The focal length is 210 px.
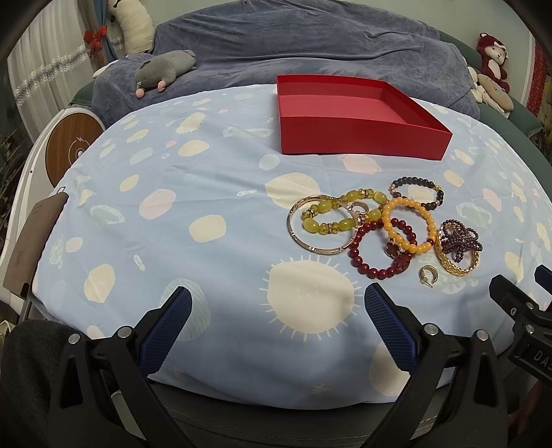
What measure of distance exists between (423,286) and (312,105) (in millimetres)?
342

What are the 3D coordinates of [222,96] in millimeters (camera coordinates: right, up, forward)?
(-128, 298, 421)

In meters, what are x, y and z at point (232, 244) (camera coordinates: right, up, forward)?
(-0.037, -0.016, 0.171)

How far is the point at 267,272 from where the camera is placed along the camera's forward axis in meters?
0.15

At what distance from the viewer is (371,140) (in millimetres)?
217

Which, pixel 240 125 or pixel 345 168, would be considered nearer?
pixel 345 168

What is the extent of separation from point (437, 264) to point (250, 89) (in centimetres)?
50.6

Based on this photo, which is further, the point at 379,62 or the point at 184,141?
the point at 379,62

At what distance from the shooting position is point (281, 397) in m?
0.10

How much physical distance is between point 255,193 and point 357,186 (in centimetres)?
10.4

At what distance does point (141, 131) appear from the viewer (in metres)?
0.36

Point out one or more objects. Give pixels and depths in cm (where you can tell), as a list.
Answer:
- empty red box (358, 137): 21.7 cm
- orange bead bracelet (408, 220)
- dark red bead bracelet (373, 265)
- grey plush animal (165, 69): 75.1 cm
- cloth (172, 214): 19.6 cm
- green bead bracelet (326, 227)

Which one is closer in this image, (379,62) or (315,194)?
(315,194)

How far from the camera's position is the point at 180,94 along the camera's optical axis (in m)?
0.80

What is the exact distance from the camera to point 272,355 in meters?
0.12

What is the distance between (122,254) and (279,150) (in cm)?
21.2

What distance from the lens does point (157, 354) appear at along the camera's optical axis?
0.213 ft

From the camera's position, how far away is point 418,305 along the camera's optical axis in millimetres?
125
